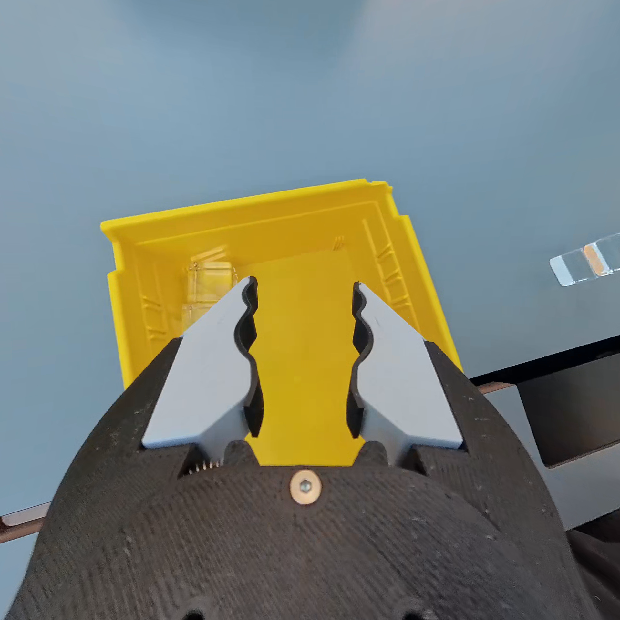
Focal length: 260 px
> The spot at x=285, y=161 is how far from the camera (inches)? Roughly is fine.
12 inches
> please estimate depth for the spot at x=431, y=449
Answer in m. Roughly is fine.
0.06 meters
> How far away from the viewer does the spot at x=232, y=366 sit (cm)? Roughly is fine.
8 centimeters
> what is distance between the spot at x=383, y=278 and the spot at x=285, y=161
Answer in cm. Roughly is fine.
19 centimeters
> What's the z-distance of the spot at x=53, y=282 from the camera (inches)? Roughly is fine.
10 inches
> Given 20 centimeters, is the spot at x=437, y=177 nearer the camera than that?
no
